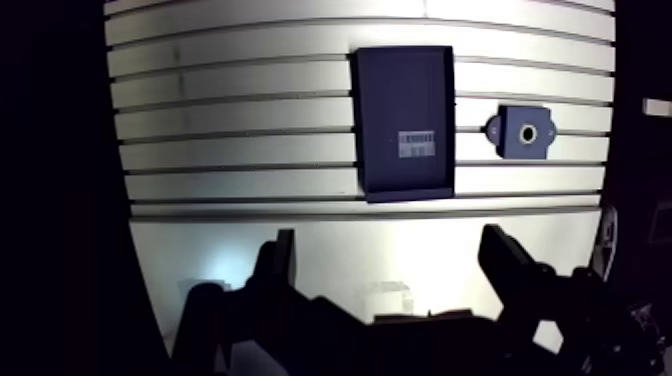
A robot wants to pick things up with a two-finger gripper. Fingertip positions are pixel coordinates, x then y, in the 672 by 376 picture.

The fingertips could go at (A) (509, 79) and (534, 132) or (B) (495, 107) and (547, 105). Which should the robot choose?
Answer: B

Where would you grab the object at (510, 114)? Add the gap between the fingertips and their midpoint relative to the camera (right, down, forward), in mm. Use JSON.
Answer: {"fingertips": [[502, 160], [514, 100]], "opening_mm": 90, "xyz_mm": [269, -88, 501]}

